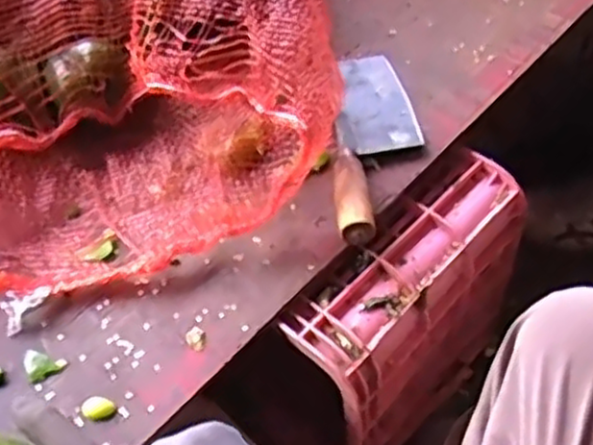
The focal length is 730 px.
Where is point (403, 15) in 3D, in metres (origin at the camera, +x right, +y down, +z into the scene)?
(0.123, -0.238, 0.838)

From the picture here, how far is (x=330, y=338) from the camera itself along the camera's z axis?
60.3 centimetres

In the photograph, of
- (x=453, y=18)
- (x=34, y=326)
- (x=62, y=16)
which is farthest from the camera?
(x=453, y=18)

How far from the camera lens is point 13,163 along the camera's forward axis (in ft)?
2.314

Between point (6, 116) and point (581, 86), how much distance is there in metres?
0.726

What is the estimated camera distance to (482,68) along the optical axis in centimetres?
76.2

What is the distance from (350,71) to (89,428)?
427 millimetres

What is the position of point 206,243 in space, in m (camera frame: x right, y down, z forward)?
(-0.076, 0.018, 0.626)

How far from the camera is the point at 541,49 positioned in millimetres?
774

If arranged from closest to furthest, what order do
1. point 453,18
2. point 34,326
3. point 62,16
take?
point 34,326, point 62,16, point 453,18

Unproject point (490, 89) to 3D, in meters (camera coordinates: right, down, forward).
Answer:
(0.197, -0.135, 0.732)

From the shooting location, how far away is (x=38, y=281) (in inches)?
24.96

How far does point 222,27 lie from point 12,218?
0.255m

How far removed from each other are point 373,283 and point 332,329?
0.060 metres

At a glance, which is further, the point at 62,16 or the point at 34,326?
the point at 62,16

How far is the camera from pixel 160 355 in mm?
589

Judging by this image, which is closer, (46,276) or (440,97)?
(46,276)

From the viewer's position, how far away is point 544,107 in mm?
1016

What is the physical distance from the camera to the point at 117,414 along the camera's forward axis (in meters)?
0.564

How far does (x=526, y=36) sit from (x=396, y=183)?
0.267 m

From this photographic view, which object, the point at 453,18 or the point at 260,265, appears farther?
the point at 453,18

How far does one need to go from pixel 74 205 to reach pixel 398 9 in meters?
0.427

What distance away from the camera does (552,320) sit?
47.8cm
